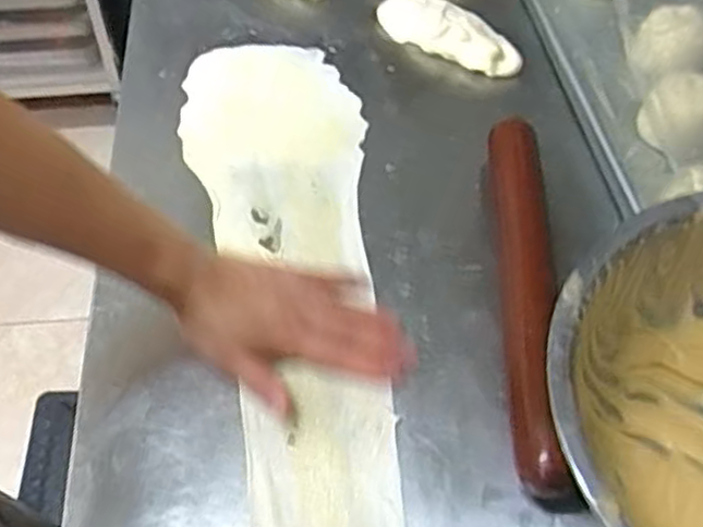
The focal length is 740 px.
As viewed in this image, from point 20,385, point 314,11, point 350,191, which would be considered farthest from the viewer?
point 20,385

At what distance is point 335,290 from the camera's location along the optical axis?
53.7 centimetres

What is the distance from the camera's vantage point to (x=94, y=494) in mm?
455

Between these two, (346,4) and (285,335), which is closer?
(285,335)

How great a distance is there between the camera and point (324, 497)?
1.472 feet

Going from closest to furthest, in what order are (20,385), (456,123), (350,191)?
(350,191) < (456,123) < (20,385)

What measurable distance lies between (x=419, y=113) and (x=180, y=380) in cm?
34.9

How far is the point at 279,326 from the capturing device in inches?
19.90

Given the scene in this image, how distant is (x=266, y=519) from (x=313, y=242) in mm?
228

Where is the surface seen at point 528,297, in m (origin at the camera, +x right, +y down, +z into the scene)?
(0.128, 0.025, 0.540)

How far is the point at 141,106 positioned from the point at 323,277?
0.296 m

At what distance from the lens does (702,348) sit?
51.3 centimetres

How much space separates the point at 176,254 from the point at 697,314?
1.186 feet

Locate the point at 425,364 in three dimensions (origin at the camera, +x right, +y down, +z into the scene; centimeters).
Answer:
(5.2, 7.1, 51.7)

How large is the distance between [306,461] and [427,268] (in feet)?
0.604

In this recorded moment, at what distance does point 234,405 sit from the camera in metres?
0.492

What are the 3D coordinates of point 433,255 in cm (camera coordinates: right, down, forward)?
(6.4, -0.6, 58.2)

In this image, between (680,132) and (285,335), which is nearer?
(285,335)

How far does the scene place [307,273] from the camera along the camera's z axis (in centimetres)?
54.4

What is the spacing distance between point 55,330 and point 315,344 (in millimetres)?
1241

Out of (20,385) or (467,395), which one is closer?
(467,395)

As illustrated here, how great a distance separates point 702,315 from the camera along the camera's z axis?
52.7cm

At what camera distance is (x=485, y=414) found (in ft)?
1.610
